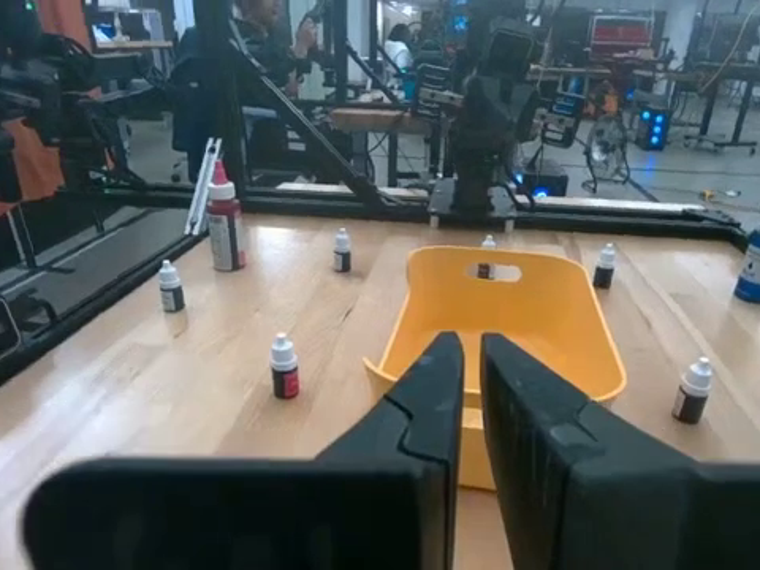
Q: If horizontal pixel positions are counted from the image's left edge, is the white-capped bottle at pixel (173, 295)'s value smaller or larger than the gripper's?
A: Smaller.
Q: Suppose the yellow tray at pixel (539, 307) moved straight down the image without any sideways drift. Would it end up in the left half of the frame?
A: No.
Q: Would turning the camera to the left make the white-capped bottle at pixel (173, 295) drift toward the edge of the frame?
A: No.
